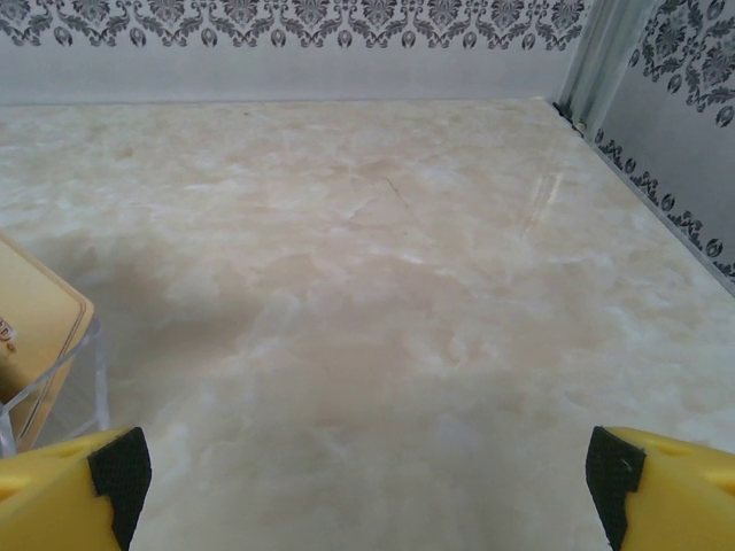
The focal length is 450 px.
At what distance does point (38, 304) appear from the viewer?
0.473 feet

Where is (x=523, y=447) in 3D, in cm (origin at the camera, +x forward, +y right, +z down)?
(18.8, 6.5, 7.0)

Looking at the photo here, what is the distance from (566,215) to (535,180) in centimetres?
4.3

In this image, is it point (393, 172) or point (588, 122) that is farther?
point (588, 122)

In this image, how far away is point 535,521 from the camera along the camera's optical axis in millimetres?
168

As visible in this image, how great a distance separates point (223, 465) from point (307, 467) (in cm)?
3.3

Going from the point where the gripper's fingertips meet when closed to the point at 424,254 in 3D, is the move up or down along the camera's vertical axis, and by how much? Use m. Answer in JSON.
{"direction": "up", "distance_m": 0.051}

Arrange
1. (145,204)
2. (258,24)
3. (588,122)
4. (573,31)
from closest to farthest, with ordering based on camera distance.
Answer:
(145,204) → (258,24) → (573,31) → (588,122)

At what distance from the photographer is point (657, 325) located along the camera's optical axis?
0.789 feet

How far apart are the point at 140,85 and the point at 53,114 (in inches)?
3.04

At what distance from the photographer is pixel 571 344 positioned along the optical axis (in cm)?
22.8

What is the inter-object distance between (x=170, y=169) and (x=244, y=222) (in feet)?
0.28

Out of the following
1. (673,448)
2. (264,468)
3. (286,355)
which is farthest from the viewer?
(286,355)

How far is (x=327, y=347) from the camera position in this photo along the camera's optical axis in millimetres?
219

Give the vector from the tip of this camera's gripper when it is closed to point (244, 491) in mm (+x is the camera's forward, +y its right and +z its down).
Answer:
(76, -47, 45)

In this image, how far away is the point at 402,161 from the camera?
0.34m

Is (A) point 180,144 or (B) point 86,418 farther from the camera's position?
(A) point 180,144

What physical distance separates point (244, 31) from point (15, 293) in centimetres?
32.9

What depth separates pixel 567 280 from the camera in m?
0.26

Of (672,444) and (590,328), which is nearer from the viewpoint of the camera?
(672,444)

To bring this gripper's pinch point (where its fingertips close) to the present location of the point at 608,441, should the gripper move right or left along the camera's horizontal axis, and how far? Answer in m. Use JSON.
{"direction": "right", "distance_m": 0.046}

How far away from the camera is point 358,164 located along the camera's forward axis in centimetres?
33.7

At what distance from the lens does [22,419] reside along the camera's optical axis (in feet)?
0.47

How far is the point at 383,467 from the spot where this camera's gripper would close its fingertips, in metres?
0.10

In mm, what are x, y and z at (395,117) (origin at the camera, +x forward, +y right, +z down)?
(395, 24, -143)

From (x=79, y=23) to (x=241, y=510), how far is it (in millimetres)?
408

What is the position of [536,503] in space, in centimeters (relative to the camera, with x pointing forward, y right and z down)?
(17.2, 6.5, 8.6)
